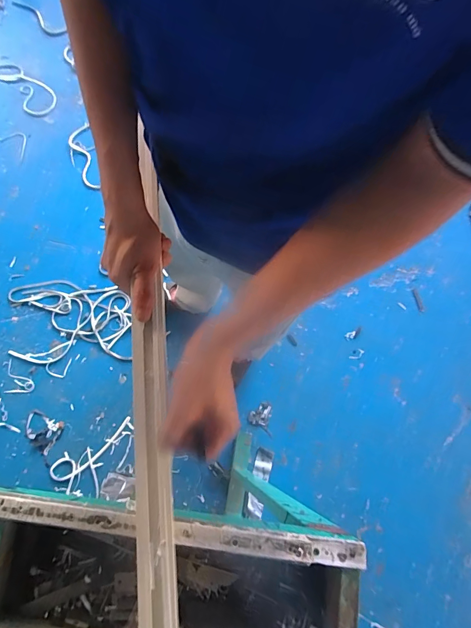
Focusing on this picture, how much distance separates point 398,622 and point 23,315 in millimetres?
1590

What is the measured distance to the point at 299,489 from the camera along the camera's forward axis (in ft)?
3.891

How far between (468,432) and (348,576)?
1.141m

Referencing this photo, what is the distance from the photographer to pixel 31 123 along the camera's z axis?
1497mm

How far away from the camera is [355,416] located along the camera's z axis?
4.300 ft

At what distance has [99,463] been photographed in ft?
3.788

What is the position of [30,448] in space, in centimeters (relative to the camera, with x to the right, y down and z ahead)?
(-69.8, 45.7, 114.3)

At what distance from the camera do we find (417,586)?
46.14 inches

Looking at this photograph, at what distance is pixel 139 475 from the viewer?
1.216 ft

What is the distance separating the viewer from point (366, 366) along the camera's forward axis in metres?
1.369

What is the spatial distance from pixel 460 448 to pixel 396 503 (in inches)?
11.34

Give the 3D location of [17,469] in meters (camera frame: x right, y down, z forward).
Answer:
(-0.732, 0.523, 1.120)

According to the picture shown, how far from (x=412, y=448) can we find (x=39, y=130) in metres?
1.832

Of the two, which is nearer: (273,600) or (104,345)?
(273,600)

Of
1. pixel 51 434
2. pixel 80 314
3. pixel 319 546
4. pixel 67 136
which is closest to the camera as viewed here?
pixel 319 546

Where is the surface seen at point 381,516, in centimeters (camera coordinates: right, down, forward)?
(45.9, 65.8, 122.0)

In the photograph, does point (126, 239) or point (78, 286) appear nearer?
point (126, 239)

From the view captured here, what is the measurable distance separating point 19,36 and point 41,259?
1.057 m

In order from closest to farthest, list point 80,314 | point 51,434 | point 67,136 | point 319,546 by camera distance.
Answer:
point 319,546, point 51,434, point 80,314, point 67,136

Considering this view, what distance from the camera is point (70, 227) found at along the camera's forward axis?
1.406 metres

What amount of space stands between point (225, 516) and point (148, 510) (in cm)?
87.6

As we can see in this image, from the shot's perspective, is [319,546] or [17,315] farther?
[17,315]

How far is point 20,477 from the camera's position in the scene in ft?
3.636
